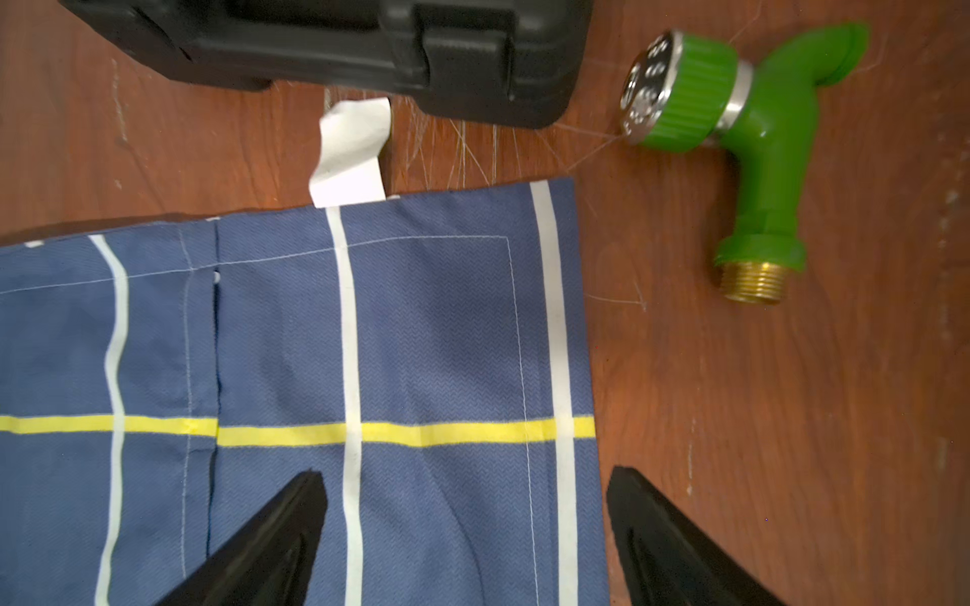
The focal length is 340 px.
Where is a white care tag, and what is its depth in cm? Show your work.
Pixel: (350, 151)
Edge pixels: (346, 204), (354, 100)
Size in the image = sqrt((354 - 346)**2 + (204 - 100)**2) = 104 px
Real size ~ 5.5 cm
Depth = focal length * real size / size in the image = 340 * 5.5 / 104 = 18.0 cm
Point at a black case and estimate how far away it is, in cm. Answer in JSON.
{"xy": [341, 36], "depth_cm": 14.7}
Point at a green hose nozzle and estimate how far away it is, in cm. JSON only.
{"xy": [734, 116], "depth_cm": 13.6}
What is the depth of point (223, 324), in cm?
18.9
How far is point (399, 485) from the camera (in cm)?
16.9
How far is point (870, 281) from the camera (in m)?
0.150
